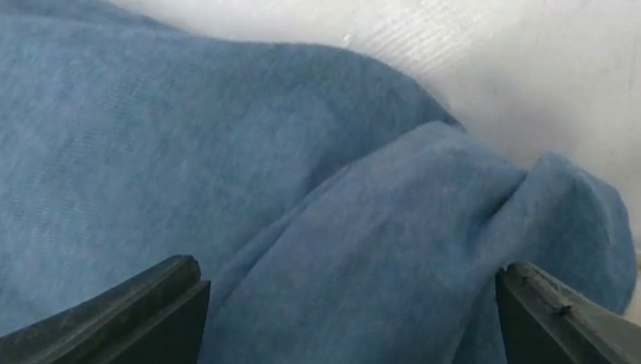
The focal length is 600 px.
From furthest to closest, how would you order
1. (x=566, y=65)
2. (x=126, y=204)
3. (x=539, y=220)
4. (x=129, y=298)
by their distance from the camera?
(x=566, y=65) > (x=126, y=204) > (x=539, y=220) > (x=129, y=298)

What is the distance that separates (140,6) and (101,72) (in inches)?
3.46

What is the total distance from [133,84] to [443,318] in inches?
4.60

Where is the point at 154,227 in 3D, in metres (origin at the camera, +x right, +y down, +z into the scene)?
(-0.048, 0.013, 0.179)

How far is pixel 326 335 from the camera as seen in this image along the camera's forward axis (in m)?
0.144

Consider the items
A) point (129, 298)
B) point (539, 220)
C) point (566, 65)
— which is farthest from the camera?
point (566, 65)

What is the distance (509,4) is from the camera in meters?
0.236

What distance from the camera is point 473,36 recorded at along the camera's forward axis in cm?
24.0

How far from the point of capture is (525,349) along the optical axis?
0.392 ft

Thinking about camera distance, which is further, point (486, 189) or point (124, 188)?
point (124, 188)

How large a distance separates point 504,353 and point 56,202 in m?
0.137

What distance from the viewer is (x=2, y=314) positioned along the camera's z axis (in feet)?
0.619

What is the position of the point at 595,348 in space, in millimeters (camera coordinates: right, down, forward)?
(41, 25, 85)

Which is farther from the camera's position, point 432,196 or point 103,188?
point 103,188

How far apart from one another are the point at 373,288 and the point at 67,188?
100 mm

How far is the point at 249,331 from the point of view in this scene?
0.488 ft

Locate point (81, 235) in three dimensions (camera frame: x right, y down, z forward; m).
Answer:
(-0.070, 0.016, 0.183)

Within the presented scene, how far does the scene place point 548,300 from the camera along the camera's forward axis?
109 millimetres

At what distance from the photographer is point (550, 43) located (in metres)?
0.234

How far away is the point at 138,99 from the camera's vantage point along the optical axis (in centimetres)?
18.8

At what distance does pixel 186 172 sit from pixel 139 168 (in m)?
0.014

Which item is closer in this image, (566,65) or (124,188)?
(124,188)

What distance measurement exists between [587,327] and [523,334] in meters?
0.028
